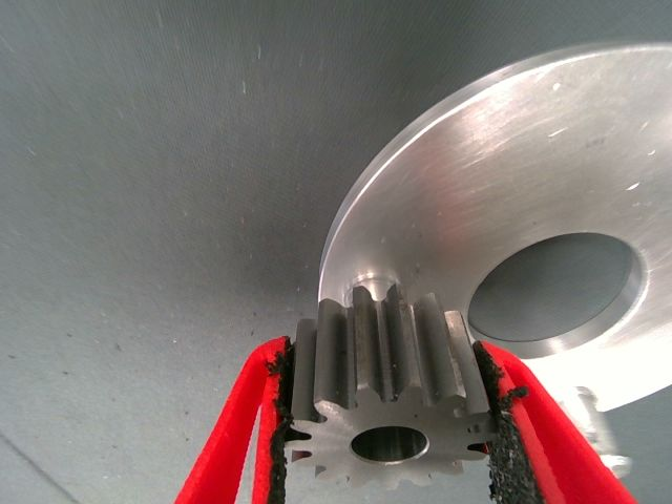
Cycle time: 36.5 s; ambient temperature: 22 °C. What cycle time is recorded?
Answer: The recorded cycle time is 36.5 s.
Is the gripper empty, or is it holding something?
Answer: The gripper is holding a metal gear.
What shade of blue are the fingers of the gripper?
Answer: The fingers of the gripper are red with black pads, not blue.
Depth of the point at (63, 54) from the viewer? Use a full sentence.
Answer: The photo places the point at (63, 54) at a depth of 0.082 m.
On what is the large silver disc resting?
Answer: On a grey surface.
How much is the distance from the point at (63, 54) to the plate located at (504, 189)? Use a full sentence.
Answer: As the crow flies, the point at (63, 54) to the plate located at (504, 189) is 0.100 m.
